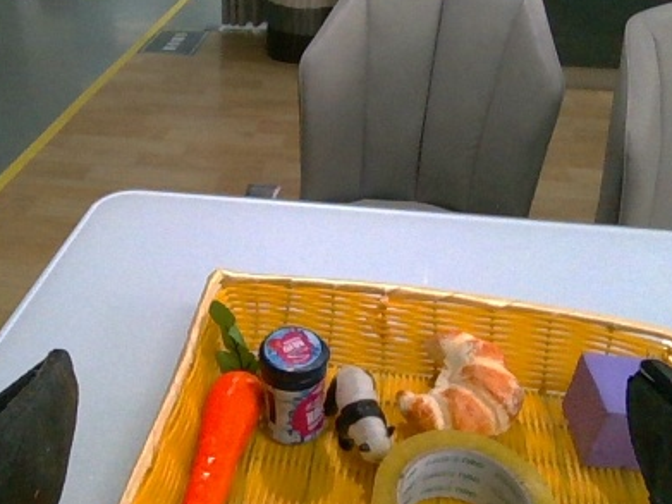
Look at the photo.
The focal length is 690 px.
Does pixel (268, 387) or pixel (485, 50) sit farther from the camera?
Pixel (485, 50).

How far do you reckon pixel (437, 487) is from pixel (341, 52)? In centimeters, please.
74.9 centimetres.

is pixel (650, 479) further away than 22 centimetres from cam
No.

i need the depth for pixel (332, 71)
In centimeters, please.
106.5 centimetres.

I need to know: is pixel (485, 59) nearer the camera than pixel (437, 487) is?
No.

